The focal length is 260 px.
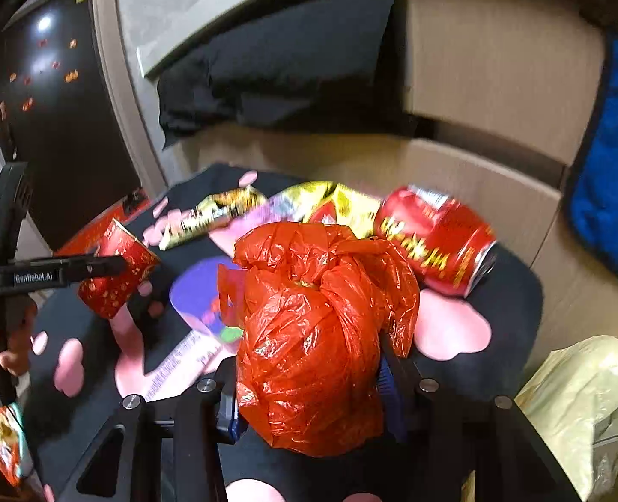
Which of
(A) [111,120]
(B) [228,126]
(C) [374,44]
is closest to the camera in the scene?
(C) [374,44]

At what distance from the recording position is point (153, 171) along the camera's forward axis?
72.9cm

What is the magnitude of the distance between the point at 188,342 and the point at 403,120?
0.918 ft

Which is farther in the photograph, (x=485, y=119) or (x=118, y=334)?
(x=118, y=334)

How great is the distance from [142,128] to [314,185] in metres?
0.688

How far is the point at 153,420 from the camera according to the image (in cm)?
5.9

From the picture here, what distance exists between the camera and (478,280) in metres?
0.179

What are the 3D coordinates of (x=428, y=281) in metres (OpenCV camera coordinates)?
(0.093, 0.023, 0.191)

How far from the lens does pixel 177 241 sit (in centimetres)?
31.3

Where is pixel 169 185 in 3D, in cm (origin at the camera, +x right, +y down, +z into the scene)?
(-47.2, -22.9, 79.0)

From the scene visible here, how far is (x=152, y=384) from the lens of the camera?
6.65 inches

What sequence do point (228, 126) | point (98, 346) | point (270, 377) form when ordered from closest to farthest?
point (270, 377)
point (98, 346)
point (228, 126)

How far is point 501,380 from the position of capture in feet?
0.436

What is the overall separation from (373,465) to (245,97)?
389 mm

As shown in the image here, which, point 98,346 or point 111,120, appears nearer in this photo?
point 98,346

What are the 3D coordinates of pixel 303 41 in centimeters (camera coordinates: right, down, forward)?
(-0.7, -20.1, 19.3)

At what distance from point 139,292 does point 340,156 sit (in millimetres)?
293

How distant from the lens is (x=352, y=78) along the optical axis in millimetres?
179

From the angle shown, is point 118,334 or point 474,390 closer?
point 474,390

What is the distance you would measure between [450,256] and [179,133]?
640 millimetres

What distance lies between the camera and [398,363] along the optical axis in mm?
85

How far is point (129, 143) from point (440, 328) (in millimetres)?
907

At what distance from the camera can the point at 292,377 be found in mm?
74
